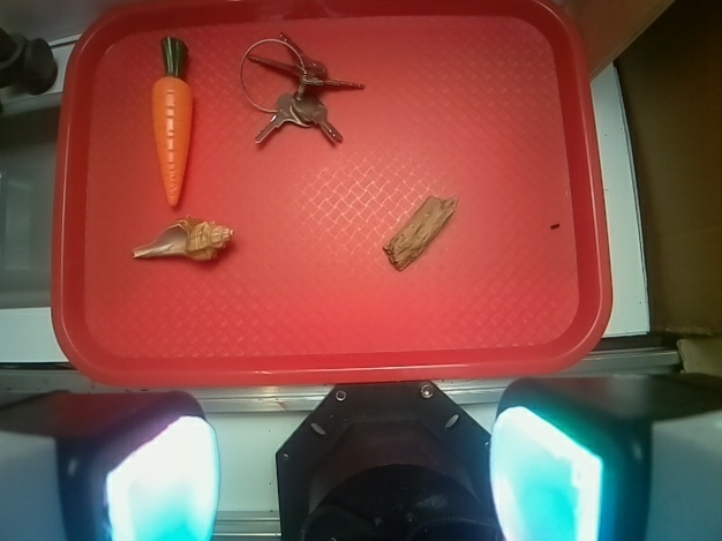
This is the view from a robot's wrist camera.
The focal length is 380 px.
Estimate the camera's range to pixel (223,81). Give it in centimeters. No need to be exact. 29 cm
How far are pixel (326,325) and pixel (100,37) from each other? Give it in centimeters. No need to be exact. 30 cm
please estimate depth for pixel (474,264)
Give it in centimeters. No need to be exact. 29 cm
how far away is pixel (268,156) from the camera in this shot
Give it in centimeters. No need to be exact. 29 cm
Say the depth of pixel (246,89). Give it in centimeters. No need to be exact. 29 cm
